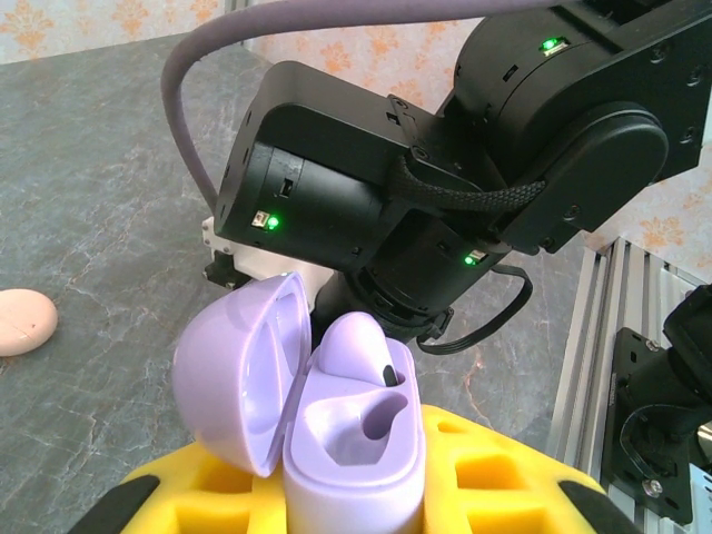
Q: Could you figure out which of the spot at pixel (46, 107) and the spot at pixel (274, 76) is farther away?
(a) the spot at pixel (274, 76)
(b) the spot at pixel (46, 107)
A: b
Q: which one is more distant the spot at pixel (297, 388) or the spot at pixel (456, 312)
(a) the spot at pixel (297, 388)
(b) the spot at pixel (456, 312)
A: b
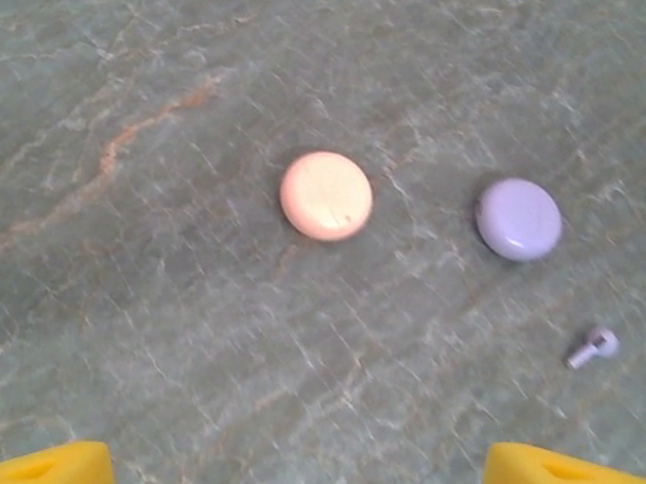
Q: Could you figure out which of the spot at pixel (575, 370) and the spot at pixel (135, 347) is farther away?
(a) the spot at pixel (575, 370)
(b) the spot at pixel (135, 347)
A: a
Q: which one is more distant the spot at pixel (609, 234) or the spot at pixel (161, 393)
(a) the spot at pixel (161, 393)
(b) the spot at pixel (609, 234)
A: b
